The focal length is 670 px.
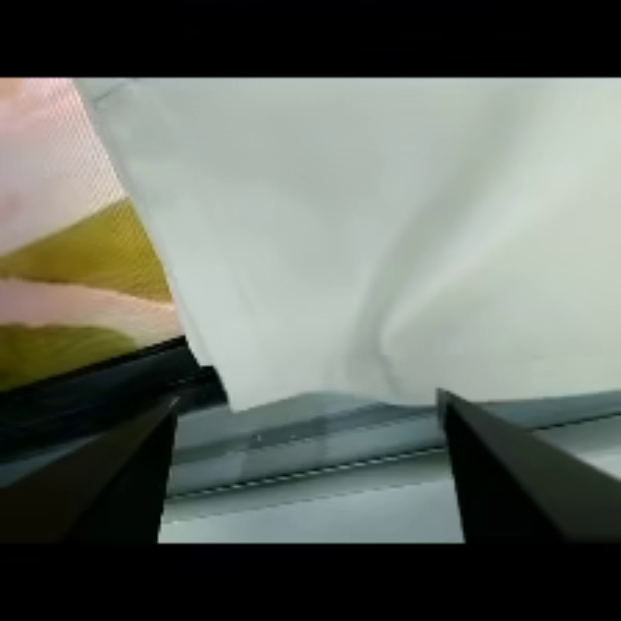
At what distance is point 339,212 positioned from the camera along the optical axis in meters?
0.225

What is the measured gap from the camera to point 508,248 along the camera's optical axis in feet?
0.706

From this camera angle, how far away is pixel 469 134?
7.87 inches

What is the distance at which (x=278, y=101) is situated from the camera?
0.212 m

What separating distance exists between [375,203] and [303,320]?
0.053m

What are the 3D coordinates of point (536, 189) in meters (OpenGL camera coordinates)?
(0.075, 0.040, -0.204)

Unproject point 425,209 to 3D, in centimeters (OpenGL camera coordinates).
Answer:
(4.4, 3.6, -21.5)

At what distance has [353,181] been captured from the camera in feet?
0.714

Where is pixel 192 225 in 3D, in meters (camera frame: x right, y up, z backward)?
(-0.036, 0.035, -0.247)

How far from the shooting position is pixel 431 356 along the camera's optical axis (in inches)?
9.53

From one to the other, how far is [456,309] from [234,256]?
8.2 cm

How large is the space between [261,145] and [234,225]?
0.033 m

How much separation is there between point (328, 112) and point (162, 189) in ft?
0.232

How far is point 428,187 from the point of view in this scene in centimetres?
21.1

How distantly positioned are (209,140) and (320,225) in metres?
0.047

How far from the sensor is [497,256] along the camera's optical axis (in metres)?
0.218

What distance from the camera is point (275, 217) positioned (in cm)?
23.3

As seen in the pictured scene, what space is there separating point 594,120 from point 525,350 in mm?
78
